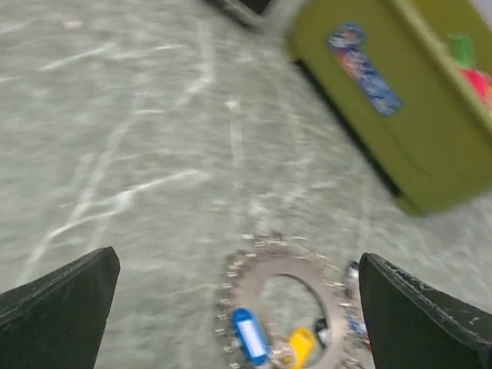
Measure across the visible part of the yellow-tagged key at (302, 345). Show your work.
True span ≈ 3.4 cm
Opposite edges: (302, 328), (302, 367)
Apparent span = 367 - 328 = 39 px
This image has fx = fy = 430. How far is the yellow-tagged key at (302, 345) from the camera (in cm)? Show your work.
Depth = focal length * true span / apparent span = 430 * 3.4 / 39 = 37.5 cm
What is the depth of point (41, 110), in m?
0.344
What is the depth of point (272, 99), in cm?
53.1
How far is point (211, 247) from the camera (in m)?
0.381
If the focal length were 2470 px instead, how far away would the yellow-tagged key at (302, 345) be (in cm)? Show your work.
Depth = focal length * true span / apparent span = 2470 * 3.4 / 39 = 215.3 cm
